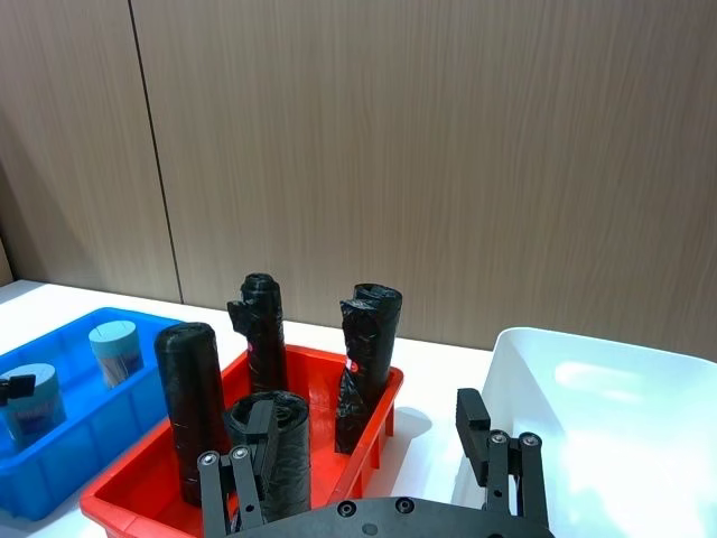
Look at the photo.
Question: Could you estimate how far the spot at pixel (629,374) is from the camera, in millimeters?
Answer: 414 mm

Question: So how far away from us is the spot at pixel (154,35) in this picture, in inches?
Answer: 23.6 in

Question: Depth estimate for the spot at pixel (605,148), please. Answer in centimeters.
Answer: 49.1 cm

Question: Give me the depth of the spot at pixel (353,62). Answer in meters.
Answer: 0.539 m

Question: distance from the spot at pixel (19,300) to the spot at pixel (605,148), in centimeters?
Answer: 93.2 cm

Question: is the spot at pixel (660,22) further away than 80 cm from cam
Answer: No

